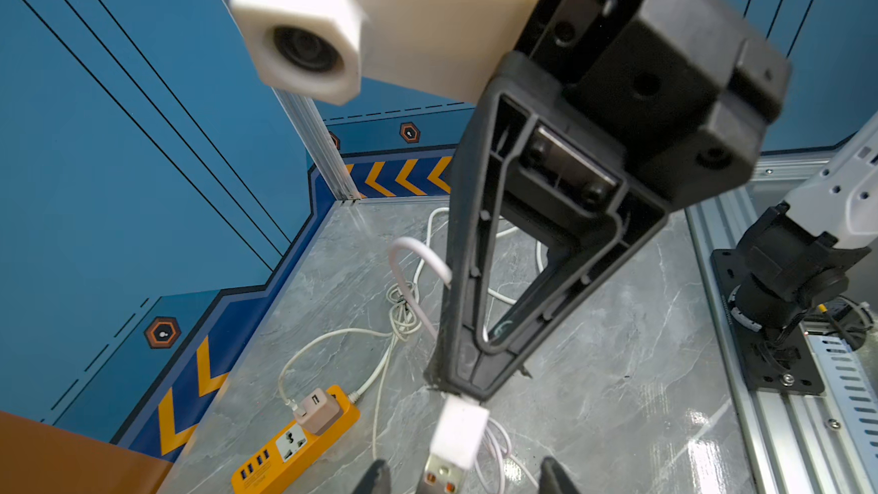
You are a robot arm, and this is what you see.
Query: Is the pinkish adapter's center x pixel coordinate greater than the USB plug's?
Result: No
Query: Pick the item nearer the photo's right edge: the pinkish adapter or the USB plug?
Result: The USB plug
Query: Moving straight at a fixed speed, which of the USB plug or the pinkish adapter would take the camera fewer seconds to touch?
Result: The USB plug
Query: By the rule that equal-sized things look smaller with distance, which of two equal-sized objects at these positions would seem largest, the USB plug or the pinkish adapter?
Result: The USB plug
